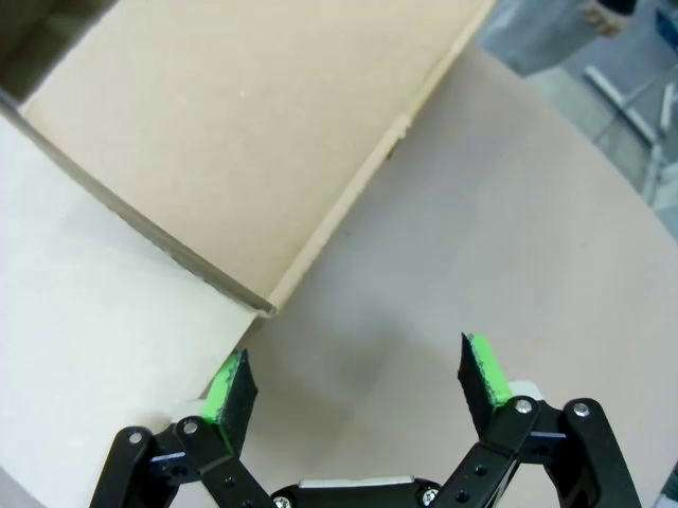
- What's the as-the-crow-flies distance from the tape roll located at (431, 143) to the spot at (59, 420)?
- I can't find the tape roll in this picture.
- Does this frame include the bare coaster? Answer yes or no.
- no
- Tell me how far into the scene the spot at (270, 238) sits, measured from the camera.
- around 13.2 centimetres
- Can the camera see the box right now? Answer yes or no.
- yes
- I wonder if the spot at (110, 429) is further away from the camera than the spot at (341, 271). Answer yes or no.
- no
